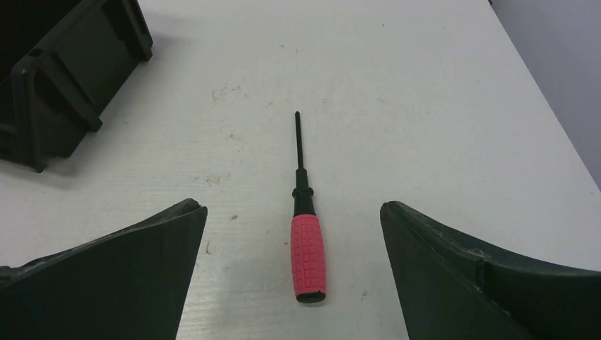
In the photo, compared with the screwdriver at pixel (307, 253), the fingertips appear higher.
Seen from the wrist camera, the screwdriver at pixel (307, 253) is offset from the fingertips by 9 mm to the right.
